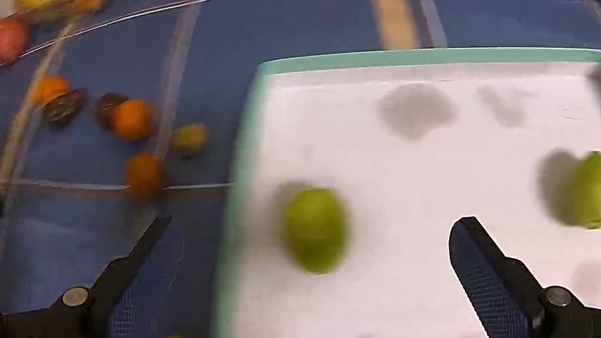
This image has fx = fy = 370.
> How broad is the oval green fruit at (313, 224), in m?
0.035 meters
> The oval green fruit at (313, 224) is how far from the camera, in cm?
19.3 centimeters
